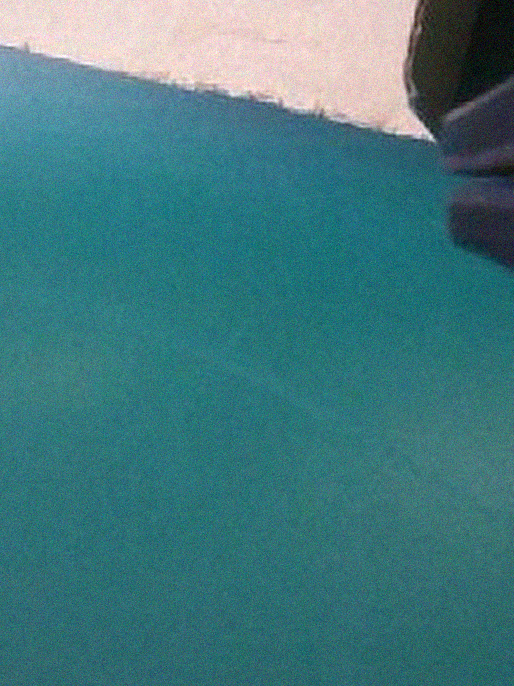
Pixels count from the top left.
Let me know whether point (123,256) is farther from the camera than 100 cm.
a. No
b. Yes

a.

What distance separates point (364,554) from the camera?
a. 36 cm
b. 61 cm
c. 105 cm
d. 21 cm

a.

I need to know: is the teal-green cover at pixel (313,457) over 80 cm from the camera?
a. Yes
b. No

b.

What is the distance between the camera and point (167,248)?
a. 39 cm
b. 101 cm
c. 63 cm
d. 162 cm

a.

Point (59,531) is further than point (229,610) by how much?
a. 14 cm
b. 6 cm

b.

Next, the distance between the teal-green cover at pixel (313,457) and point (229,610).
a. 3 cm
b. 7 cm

b.

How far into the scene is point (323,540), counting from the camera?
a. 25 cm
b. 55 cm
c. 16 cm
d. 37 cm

d.

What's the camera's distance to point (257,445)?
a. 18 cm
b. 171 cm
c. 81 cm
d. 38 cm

d.

